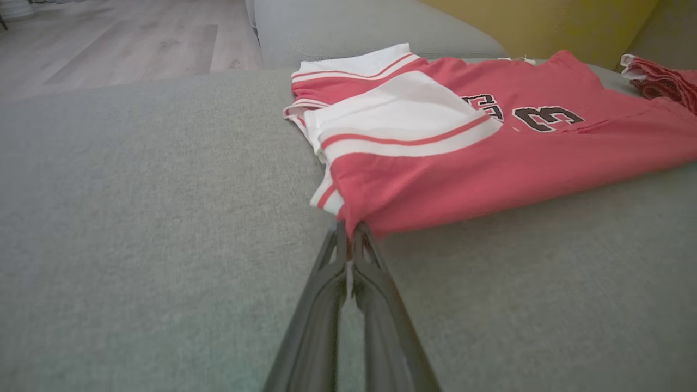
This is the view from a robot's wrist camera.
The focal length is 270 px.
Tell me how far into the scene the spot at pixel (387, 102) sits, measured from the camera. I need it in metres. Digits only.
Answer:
0.21
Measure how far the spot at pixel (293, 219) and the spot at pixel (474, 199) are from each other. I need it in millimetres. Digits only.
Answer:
102
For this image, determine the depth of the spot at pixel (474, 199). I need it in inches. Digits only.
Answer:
6
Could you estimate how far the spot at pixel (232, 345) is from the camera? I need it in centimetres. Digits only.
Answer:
11
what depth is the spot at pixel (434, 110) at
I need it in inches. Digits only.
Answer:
8
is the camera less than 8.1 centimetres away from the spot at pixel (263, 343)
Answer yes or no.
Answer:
No.
